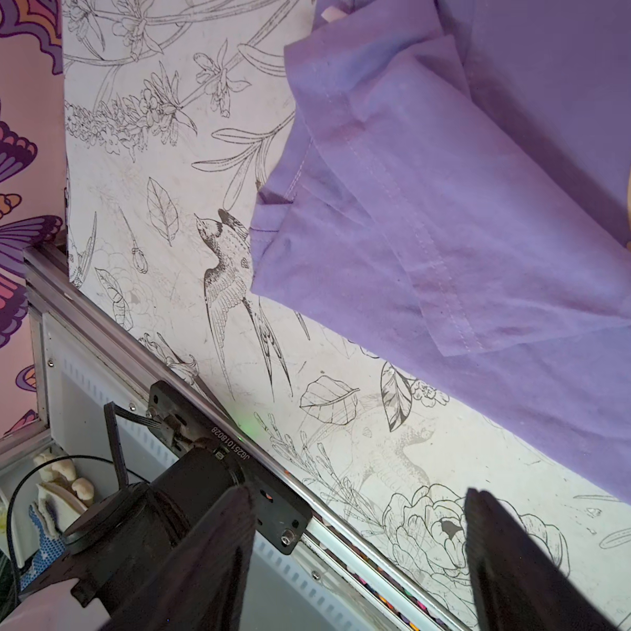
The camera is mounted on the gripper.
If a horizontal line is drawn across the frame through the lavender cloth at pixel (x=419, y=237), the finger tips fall below it.
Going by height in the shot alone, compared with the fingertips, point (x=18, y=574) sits lower.
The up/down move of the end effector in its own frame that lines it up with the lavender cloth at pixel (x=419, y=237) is 33 mm up.
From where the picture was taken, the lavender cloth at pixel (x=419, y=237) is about 195 mm away.
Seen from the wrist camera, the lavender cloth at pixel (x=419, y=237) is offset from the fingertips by 33 mm right.
